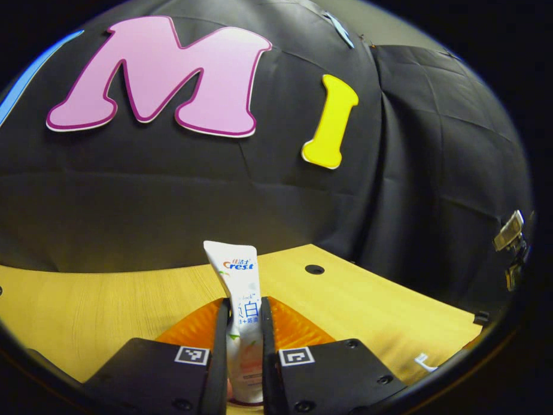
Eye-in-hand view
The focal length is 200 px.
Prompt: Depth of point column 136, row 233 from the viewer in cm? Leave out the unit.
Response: 25.8

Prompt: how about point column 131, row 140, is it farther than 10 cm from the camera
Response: Yes

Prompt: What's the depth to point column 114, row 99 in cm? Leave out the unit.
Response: 15.4

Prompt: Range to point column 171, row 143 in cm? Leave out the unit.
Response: 24.5

